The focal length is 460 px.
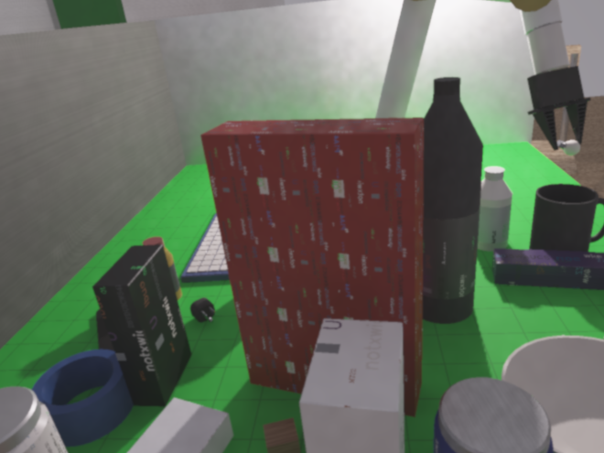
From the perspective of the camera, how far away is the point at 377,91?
126.6cm

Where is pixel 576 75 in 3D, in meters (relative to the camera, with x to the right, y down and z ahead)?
(0.458, -0.252, 0.769)

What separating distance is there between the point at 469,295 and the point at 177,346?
0.380 meters

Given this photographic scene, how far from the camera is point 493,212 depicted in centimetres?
74.6

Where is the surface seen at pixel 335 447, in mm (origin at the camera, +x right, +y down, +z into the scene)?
(23, 151, 318)

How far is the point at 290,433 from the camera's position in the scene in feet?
1.484

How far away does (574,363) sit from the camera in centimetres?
50.1

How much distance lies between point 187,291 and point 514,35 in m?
1.026

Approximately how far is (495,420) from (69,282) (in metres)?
0.745

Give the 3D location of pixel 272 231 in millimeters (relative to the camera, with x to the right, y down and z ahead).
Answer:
(-29, 4, 447)

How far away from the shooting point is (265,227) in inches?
17.64

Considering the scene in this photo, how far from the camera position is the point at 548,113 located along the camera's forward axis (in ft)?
2.501

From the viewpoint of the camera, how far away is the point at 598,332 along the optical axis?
57.3 cm

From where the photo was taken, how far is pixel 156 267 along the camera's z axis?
0.528 m

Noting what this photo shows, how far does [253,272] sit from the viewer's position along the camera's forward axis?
479 mm
